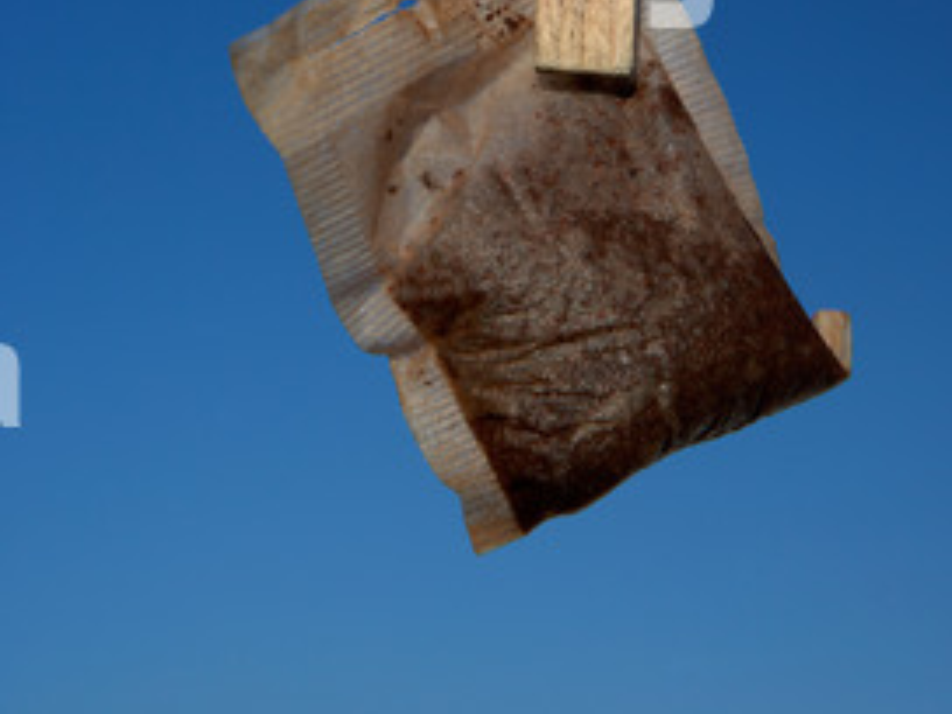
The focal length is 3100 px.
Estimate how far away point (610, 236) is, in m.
0.340
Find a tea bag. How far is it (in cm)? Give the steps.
Pixel: (533, 236)
Endpoints: (309, 5), (715, 432)
Size in pixels = √((715 - 309)² + (432 - 5)²) = 589 px
Physical size ≈ 6.5 cm
Distance = focal length × physical size / size in pixels = 3100 × 6.5 / 589 = 34.2 cm
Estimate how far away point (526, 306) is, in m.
0.337
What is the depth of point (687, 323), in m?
0.339
